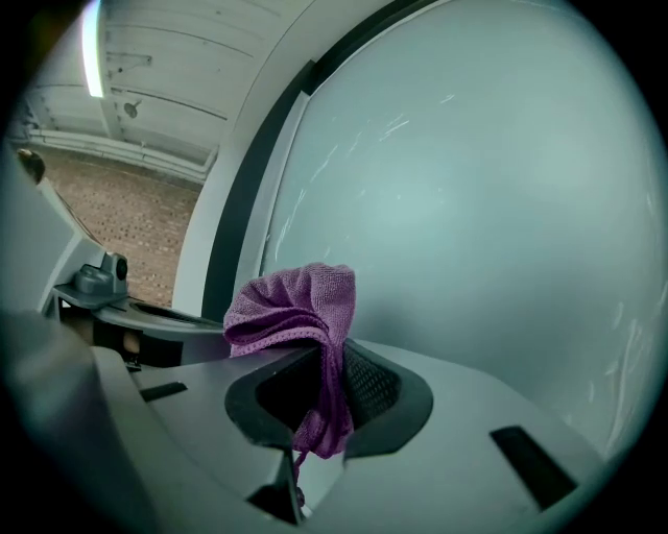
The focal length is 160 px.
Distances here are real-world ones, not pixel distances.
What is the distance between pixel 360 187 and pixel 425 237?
9.3 centimetres

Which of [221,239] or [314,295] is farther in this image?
[221,239]

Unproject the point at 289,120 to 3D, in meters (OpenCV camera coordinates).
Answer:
(-0.161, -0.523, 0.440)

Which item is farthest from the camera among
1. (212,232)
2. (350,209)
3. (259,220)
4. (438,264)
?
(212,232)

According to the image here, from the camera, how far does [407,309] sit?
97 mm

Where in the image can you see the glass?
(469, 209)

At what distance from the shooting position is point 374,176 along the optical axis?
0.475ft

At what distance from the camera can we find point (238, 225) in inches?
12.96

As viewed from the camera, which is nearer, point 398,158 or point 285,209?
point 398,158

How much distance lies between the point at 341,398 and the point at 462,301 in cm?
10.1

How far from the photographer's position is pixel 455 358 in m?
0.07

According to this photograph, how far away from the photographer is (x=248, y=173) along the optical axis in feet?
1.14

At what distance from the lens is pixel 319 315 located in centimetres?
10.3

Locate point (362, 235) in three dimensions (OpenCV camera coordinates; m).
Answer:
(0.026, -0.027, 0.142)

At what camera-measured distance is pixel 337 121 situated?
0.24 m

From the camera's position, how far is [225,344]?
0.10m

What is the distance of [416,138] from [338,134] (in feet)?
0.54

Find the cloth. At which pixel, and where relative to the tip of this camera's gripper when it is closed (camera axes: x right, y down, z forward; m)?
[297,308], offset (-0.017, -0.024, -0.005)

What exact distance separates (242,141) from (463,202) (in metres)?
1.87
